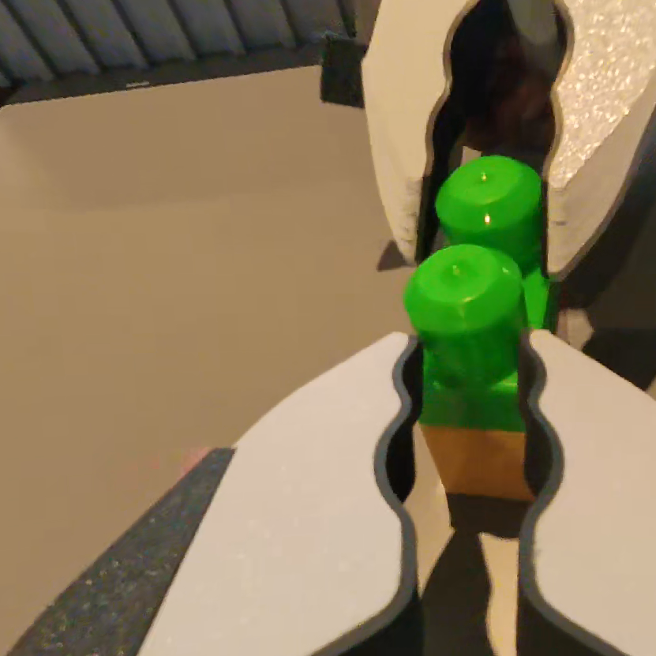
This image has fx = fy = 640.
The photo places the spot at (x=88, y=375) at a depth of 27.5 centimetres.
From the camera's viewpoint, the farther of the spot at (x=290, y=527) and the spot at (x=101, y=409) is the spot at (x=101, y=409).
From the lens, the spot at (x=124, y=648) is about 6.9 centimetres away.
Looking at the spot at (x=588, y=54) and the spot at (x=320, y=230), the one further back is the spot at (x=320, y=230).
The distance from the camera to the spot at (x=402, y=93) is 16.8 centimetres.
